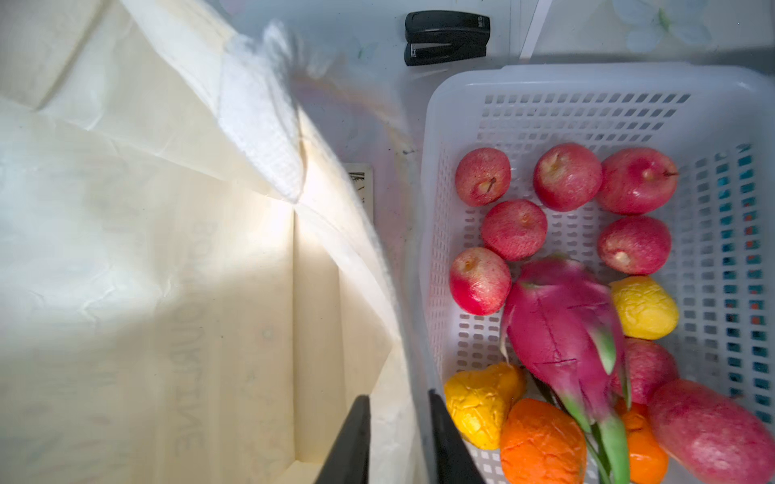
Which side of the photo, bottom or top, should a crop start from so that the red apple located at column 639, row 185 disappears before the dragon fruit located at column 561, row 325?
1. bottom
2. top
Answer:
2
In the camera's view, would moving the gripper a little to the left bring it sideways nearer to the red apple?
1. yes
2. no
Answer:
2
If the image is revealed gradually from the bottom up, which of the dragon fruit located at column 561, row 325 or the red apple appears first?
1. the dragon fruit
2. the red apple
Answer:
1
